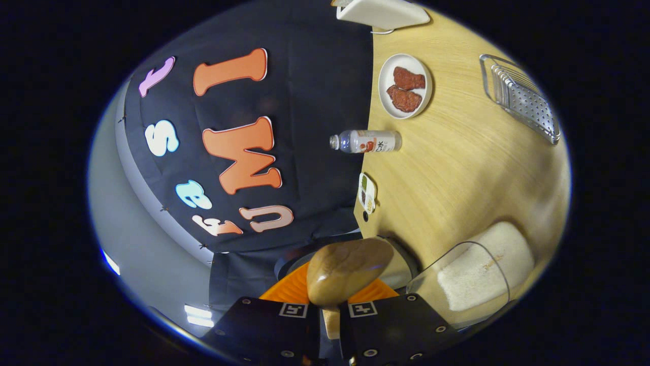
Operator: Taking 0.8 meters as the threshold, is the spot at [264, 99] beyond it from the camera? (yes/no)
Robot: no
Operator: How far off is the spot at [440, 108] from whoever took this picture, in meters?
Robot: approx. 0.228 meters
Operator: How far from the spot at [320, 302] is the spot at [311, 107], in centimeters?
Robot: approx. 61.6 centimeters
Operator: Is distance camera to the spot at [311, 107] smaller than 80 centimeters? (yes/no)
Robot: yes
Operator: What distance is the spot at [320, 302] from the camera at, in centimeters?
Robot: approx. 7.2 centimeters
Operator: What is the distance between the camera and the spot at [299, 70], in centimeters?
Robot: approx. 41.9 centimeters
